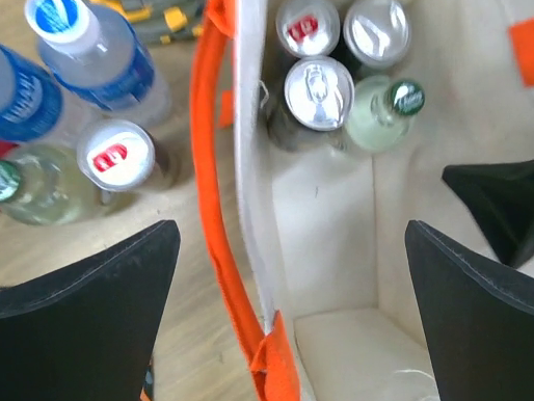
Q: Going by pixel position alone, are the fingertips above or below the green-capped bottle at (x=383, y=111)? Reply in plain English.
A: In the picture, the fingertips are below the green-capped bottle at (x=383, y=111).
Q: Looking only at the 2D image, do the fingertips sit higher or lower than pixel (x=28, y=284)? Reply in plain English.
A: In the 2D image, the fingertips appear higher than pixel (x=28, y=284).
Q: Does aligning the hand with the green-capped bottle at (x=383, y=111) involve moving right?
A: yes
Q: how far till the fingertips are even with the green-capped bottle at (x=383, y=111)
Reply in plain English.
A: Approximately 15.4 centimeters.
